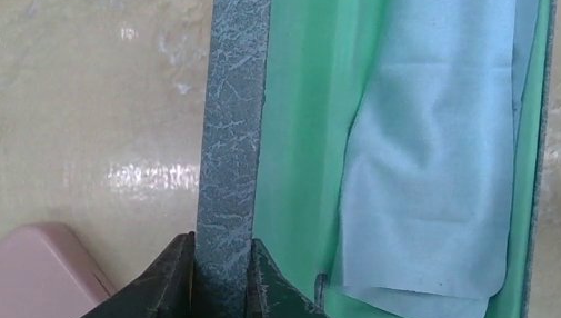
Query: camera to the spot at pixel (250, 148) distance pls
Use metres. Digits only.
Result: 0.114
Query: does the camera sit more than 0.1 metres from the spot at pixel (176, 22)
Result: yes
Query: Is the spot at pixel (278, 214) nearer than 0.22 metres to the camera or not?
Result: yes
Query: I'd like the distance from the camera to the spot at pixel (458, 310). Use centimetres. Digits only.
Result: 16.0
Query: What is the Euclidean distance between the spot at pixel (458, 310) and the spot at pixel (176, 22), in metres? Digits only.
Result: 0.212
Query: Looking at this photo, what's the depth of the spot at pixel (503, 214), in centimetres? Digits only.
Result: 15.8
